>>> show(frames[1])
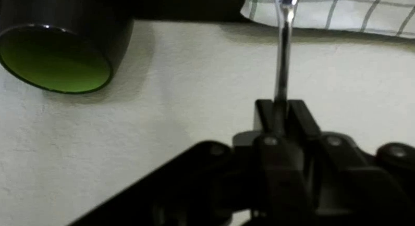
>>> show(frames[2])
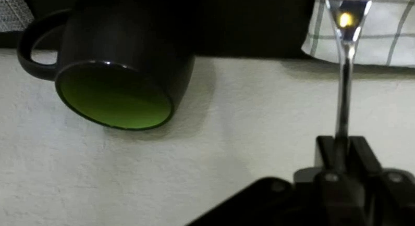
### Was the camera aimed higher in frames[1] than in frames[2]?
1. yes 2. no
2.

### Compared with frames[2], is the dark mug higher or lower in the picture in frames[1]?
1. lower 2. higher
2.

